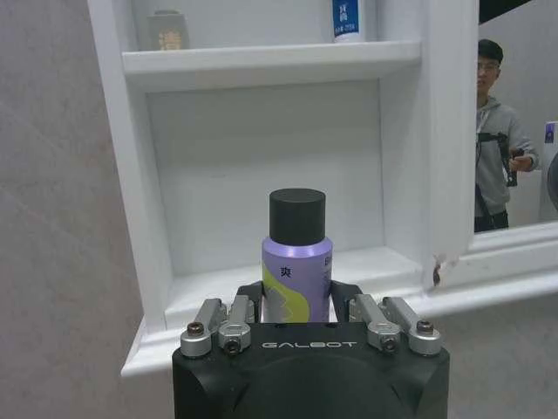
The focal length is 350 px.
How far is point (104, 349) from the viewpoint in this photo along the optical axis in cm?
40.6

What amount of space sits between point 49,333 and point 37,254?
0.09m

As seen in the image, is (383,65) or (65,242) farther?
(65,242)

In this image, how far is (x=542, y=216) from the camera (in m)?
0.38

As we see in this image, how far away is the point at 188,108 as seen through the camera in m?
0.37

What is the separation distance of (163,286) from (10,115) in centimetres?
23.8

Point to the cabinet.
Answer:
[271, 61]

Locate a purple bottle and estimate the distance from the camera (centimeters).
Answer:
[296,263], 19.6 centimeters

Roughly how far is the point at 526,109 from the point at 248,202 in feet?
1.08

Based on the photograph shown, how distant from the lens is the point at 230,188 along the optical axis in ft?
1.30

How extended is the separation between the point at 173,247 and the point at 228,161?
117 mm

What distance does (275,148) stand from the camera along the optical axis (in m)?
0.40

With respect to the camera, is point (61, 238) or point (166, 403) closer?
point (61, 238)

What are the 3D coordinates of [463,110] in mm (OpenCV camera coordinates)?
(169, -96, 315)

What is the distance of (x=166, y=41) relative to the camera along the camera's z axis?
1.006ft

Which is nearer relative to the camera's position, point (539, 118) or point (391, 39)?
point (391, 39)

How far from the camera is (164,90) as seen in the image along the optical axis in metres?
0.34

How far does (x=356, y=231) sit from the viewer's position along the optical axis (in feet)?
1.43

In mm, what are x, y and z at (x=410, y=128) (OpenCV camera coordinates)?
(132, -87, 348)
